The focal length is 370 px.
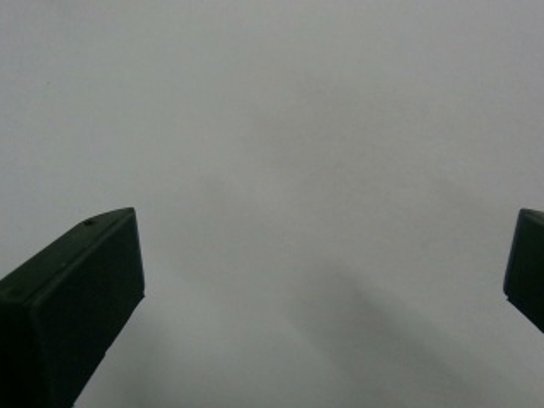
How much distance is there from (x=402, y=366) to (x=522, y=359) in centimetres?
4.4

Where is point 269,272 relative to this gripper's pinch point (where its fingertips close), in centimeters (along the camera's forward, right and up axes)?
(3.8, -1.4, -2.1)

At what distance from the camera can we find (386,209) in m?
0.16

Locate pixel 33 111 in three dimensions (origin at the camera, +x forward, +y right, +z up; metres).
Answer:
(0.194, -0.123, 0.048)

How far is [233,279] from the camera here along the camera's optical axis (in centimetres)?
15.0

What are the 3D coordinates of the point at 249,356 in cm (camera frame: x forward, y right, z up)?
(13.8, -0.8, -5.7)

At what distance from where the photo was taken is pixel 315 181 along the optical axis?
0.17m

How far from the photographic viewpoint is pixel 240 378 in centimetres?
13.5

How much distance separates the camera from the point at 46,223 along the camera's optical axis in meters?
0.17

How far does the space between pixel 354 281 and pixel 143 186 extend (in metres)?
0.10

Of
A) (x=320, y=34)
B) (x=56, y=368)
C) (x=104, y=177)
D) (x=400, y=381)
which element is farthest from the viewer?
(x=320, y=34)

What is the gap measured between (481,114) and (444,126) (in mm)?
20

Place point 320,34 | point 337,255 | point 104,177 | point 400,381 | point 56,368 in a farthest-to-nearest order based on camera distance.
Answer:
1. point 320,34
2. point 104,177
3. point 337,255
4. point 400,381
5. point 56,368

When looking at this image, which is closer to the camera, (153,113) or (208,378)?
(208,378)

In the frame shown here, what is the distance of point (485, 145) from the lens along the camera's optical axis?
16.6cm

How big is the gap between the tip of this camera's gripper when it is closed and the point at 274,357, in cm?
5.8

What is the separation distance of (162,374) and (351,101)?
14.6 centimetres

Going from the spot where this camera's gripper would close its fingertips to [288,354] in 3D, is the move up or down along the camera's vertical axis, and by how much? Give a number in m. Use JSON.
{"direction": "down", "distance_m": 0.050}

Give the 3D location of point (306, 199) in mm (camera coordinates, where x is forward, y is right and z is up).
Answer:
(162, 15, 2)

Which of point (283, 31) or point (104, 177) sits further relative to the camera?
point (283, 31)

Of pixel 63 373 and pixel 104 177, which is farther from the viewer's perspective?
pixel 104 177

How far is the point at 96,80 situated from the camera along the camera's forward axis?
200mm

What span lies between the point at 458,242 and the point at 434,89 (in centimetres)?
8.0

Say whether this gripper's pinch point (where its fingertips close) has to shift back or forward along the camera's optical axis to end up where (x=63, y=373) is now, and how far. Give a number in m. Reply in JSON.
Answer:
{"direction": "back", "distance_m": 0.050}

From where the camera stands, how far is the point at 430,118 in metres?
0.17

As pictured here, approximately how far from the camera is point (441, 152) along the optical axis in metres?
0.17

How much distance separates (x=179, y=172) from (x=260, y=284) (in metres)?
0.07
